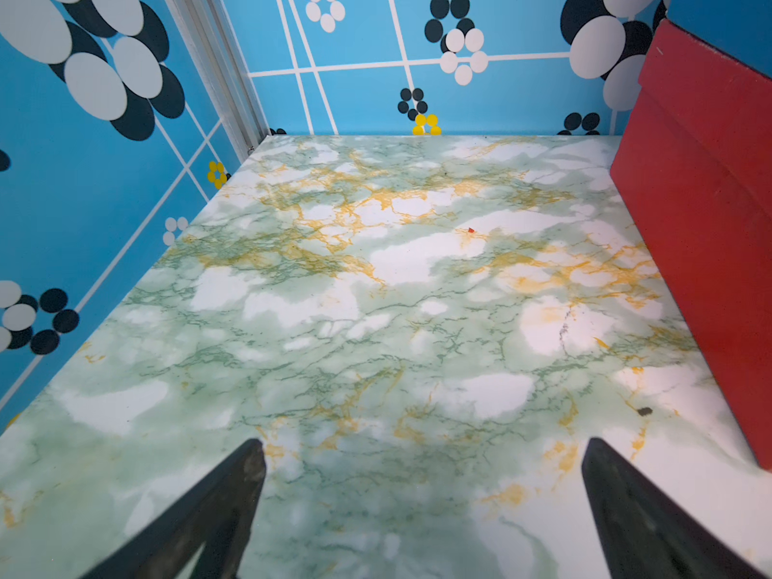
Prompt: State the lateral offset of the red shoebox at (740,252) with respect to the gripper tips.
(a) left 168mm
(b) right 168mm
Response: b

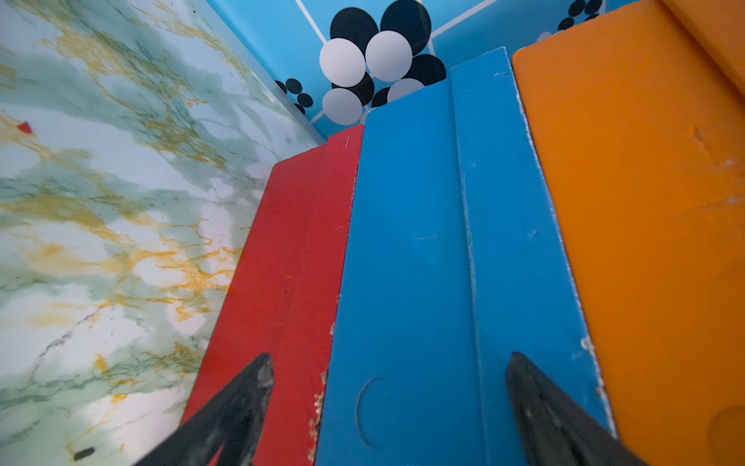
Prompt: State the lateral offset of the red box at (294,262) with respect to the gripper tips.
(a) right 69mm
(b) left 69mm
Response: b

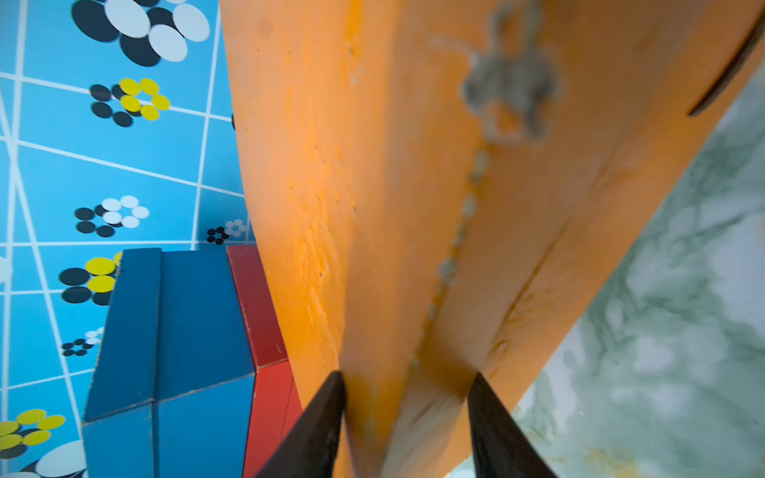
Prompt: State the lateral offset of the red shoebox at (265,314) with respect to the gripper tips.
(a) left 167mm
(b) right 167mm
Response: a

